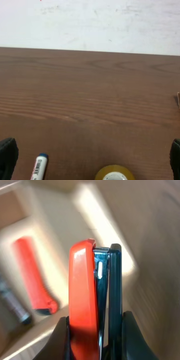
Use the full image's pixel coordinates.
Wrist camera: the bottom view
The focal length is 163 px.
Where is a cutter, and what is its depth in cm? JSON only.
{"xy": [33, 275], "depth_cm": 29.2}
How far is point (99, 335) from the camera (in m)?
0.073
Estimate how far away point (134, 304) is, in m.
0.339
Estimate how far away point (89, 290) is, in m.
0.072
